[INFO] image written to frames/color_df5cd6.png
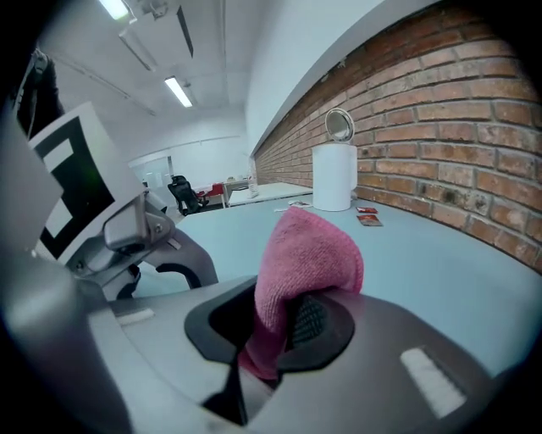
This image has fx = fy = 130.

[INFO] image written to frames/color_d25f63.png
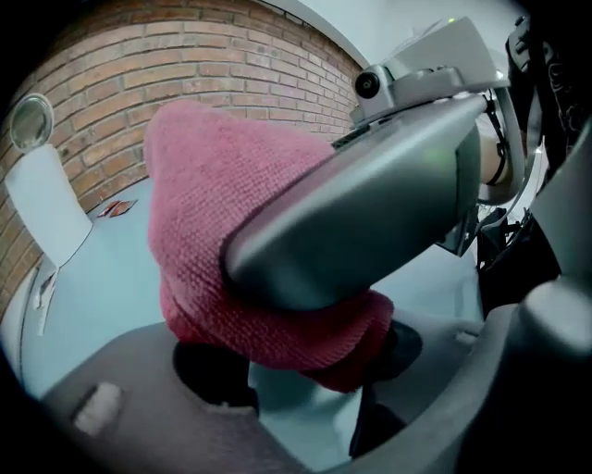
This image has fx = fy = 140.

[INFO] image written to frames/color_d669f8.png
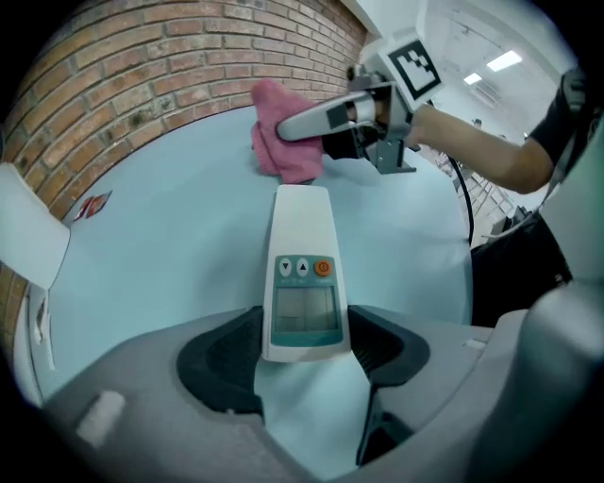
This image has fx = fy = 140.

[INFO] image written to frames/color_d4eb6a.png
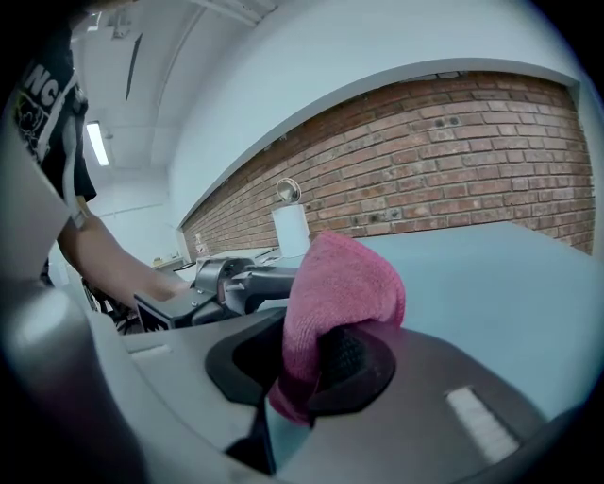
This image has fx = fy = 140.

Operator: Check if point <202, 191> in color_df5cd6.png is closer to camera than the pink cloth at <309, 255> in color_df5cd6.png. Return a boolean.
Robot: false
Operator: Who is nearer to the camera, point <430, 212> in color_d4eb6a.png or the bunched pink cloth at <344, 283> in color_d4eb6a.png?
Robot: the bunched pink cloth at <344, 283> in color_d4eb6a.png
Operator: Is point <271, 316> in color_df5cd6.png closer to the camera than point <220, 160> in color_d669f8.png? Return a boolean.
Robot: true
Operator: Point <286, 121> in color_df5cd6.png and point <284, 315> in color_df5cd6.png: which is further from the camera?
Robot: point <286, 121> in color_df5cd6.png
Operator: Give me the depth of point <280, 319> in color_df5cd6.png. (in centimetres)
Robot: 8 centimetres
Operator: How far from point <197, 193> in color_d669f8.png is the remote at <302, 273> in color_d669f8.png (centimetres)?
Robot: 17 centimetres
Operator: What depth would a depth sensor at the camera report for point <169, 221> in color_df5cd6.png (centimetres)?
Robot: 8 centimetres
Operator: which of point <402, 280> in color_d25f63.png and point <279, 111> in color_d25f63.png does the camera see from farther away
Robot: point <279, 111> in color_d25f63.png
